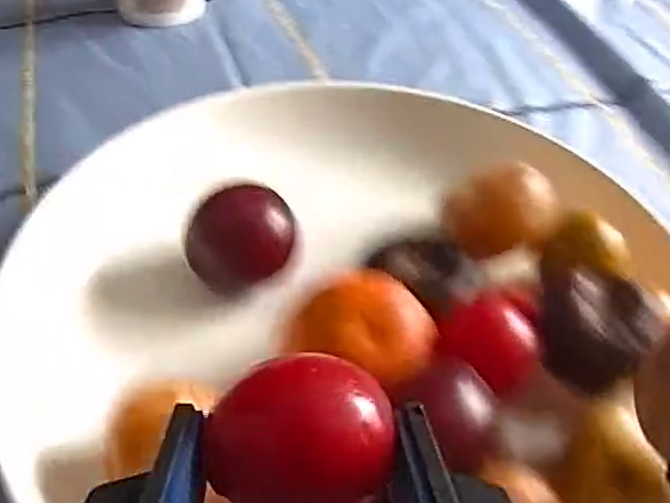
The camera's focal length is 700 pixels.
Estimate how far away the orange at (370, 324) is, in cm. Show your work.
Actual size ≈ 3.9 cm
Endpoints: (306, 301), (433, 348)
Size in pixels = √((433 − 306)² + (348 − 301)²) = 135 px
Distance from the camera = focal length × actual size / size in pixels = 700 × 3.9 / 135 = 20.2 cm
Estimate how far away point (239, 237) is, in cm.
23.2
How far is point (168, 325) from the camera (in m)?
0.240
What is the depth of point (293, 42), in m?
0.398
